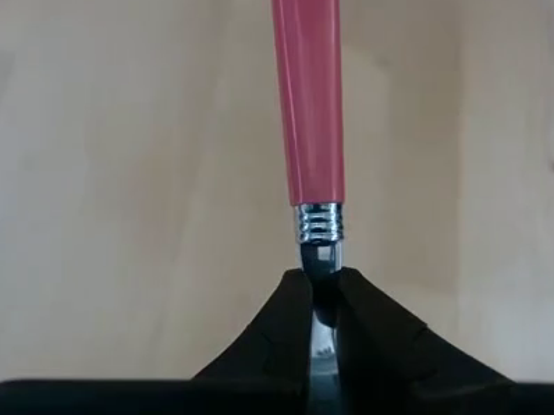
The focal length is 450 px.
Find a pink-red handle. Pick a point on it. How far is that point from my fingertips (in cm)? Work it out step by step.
Where the fingertips would meet: at (318, 287), depth ≈ 11.0 cm
Pink-red handle: at (305, 42), depth ≈ 10.4 cm
Ahead = object depth − fingertip depth = 10.4 − 11.0 = -0.6 cm
Right of the fingertips ≈ -0.3 cm
Down from the fingertips ≈ -5.7 cm
Straight-line distance = √(ahead² + right² + down²) = √((-0.6)² + (-0.3)² + (-5.7)²) = 5.7 cm
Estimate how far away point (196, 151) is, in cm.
21.8
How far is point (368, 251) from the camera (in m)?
0.224
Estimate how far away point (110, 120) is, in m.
0.212
